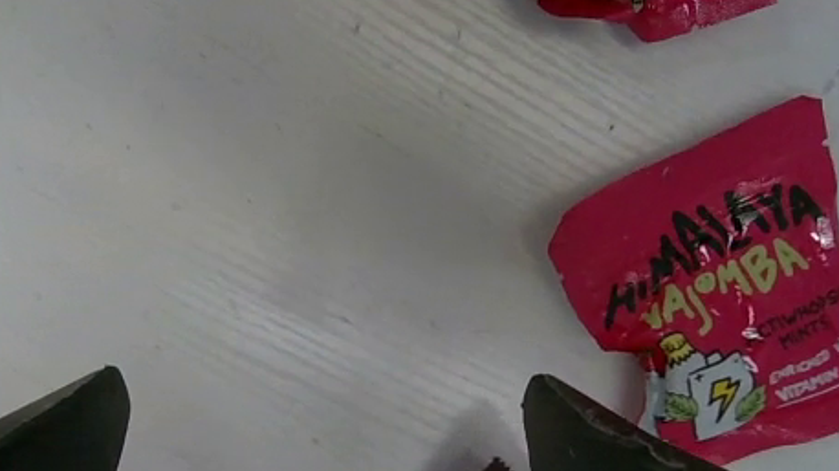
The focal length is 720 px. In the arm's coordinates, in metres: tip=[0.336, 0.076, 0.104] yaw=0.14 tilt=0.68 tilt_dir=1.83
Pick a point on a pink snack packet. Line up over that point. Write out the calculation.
Pink snack packet: pixel (706, 266)
Spot straight below the gripper: (361, 304)
Offset right in the image ≈ 0.105 m
Offset up in the image ≈ 0.016 m
Image right, in the arm's axes = (cos(yaw), sin(yaw)) = (cos(0.14), sin(0.14)) = (0.990, 0.140)
Image up, in the arm's axes = (-sin(yaw), cos(yaw)) = (-0.140, 0.990)
Move = offset right · image right + offset up · image up = 0.105 · (0.990, 0.140) + 0.016 · (-0.140, 0.990) = (0.102, 0.031) m
New position = tip + move = (0.336, 0.076) + (0.102, 0.031) = (0.438, 0.107) m
Length of the move = √(0.102² + 0.031²) = 0.107 m
Already lined up (within 0.02 m)? 0.107 ≥ 0.02, so no
